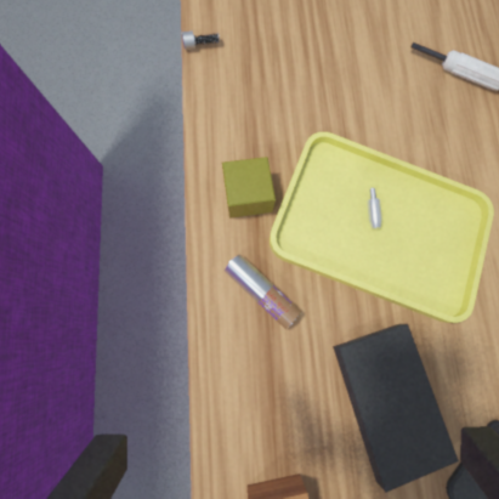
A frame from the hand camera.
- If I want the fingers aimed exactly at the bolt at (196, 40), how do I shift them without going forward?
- left 0.077 m, then up 0.215 m
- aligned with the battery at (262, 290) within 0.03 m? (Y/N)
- Y
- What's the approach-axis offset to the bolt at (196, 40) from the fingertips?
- around 0.264 m
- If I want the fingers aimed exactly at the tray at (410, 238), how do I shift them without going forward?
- right 0.110 m, then up 0.038 m
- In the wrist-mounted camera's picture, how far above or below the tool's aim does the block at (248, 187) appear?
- up 0.080 m
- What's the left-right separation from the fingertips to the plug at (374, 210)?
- right 0.077 m
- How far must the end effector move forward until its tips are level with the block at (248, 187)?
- around 0.199 m
